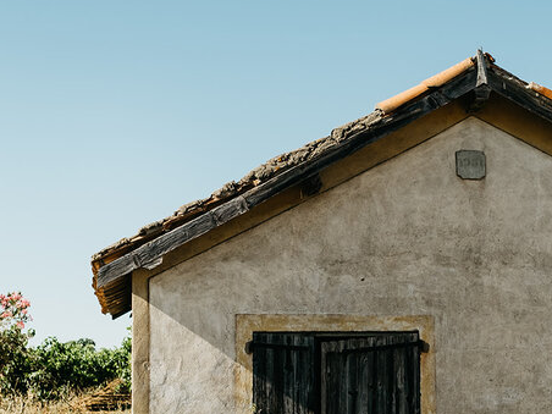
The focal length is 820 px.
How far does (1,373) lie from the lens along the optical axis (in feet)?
38.3

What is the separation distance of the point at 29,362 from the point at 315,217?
13151mm

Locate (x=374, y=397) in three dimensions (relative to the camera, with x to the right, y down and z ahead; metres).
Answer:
(0.92, 1.78, 7.54)

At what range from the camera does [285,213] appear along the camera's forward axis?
25.4ft

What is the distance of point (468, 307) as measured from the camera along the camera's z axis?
7.86m

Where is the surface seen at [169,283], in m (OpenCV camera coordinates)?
(-0.96, 0.70, 7.44)

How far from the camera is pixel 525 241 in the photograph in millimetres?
8036

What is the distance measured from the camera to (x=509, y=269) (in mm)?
7973

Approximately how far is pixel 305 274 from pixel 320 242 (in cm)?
34

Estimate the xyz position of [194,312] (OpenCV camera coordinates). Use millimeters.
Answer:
(-732, 953, 7419)

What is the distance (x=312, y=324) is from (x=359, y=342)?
0.48 metres

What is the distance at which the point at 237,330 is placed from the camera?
7427mm

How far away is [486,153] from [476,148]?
0.36ft

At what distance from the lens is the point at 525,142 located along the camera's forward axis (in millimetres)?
8199

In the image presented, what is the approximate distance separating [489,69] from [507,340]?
103 inches

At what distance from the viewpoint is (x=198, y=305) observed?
744cm

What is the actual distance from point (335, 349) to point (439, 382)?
3.54 ft

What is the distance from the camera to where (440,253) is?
7912 millimetres
